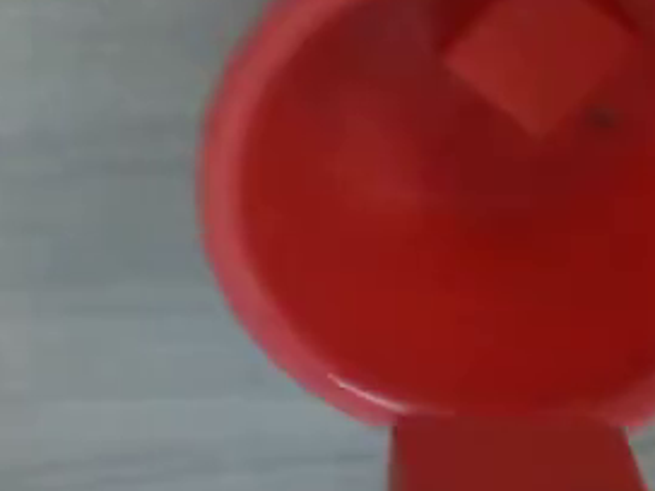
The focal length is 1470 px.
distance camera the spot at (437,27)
28.7 cm
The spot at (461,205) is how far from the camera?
30.8 cm
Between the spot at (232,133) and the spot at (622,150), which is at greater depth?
the spot at (622,150)
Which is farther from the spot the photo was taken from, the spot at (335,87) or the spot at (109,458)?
the spot at (109,458)
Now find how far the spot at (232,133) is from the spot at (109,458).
14.8 cm
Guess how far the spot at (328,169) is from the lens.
29.9 cm
